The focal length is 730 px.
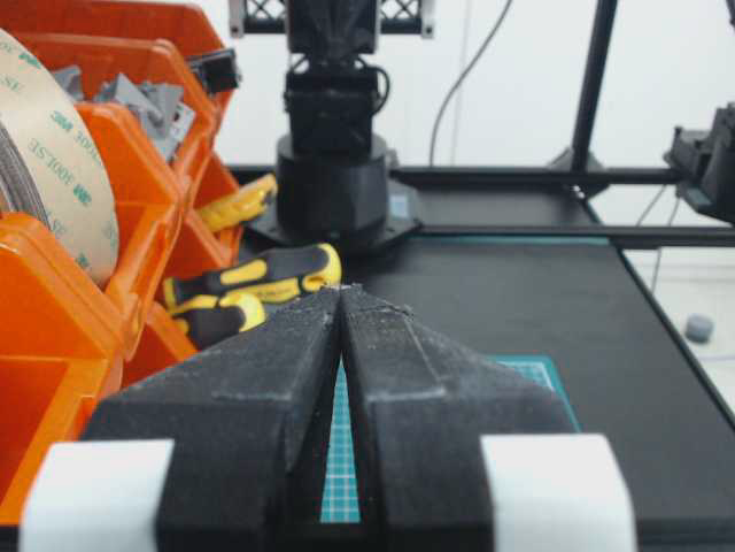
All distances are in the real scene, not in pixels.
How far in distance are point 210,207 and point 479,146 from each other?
65.77 inches

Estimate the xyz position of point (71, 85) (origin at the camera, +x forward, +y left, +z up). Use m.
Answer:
(0.350, 0.136, 0.089)

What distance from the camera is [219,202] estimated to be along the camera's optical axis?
494 millimetres

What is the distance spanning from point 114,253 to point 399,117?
1786 millimetres

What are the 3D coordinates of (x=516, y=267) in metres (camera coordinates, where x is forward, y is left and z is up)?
(0.747, -0.165, 0.004)

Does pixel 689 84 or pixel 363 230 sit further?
pixel 689 84

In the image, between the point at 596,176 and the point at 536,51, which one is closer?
the point at 596,176

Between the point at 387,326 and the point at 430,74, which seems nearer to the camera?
the point at 387,326

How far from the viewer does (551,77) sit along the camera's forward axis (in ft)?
6.479

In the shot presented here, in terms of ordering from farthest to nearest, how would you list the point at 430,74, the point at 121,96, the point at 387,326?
the point at 430,74 > the point at 121,96 > the point at 387,326

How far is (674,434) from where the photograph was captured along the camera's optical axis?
54.3cm

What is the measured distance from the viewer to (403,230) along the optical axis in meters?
0.767

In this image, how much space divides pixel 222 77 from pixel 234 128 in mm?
1619

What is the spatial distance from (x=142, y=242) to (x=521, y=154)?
1923 mm

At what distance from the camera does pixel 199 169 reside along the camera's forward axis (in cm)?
36.8

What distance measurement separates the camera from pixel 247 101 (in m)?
1.954

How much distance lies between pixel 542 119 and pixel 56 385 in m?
1.972

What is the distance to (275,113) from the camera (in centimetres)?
197.5

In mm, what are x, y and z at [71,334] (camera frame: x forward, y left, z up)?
(210, 81, -18)

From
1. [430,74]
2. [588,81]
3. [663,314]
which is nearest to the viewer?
[663,314]

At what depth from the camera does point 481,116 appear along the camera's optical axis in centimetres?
202.4

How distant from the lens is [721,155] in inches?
32.80

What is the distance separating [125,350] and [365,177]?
1.750 feet
